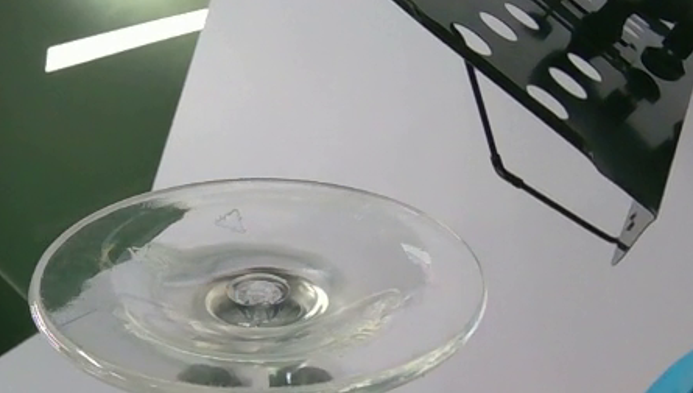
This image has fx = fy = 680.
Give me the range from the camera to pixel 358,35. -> 29.7 in.
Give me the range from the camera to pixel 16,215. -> 75.2 in.
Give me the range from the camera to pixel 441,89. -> 28.7 in.
